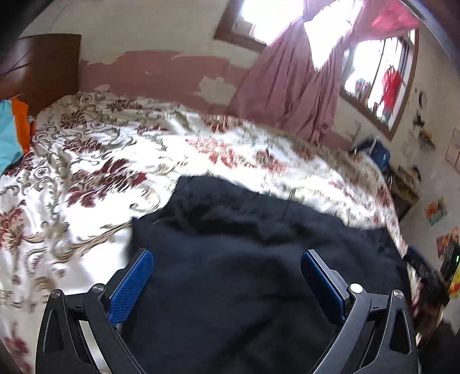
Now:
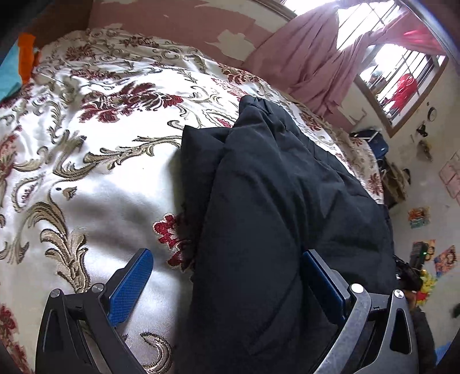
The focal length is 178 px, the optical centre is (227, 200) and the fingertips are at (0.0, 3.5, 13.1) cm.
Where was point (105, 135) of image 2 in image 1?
[83, 222]
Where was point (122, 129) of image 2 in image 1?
[95, 216]
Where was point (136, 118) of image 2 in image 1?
[108, 203]
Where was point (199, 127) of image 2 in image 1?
[157, 205]
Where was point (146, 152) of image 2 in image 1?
[109, 239]
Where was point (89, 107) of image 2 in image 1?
[75, 190]
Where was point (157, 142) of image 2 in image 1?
[118, 229]
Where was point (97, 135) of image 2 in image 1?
[78, 222]
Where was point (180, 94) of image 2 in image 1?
[147, 169]
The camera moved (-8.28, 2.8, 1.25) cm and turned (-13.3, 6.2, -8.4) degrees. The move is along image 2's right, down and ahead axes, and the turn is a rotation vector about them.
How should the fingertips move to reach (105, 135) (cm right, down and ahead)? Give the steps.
Match in image 1: (83, 222)
Lens distortion: too large to triangulate
Estimated depth ≈ 14.0 cm
Right of the camera ≈ -12.4 cm
Down from the camera ≈ -6.6 cm
From the fingertips = (right, down, depth) - fingertips = (-12.4, -6.6, 14.0) - (0.0, 3.5, 13.1) = (-12.4, -10.1, 0.9) cm
Would closing now pinch that exact spot? no
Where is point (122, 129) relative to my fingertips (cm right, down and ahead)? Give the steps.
Match in image 1: (95, 216)
Lens distortion: too large to triangulate
Estimated depth ≈ 15.4 cm
Right of the camera ≈ -11.1 cm
Down from the camera ≈ -7.5 cm
From the fingertips = (right, down, depth) - fingertips = (-11.1, -7.5, 15.4) - (0.0, 3.5, 13.1) = (-11.1, -11.0, 2.3) cm
Would closing now pinch that exact spot? no
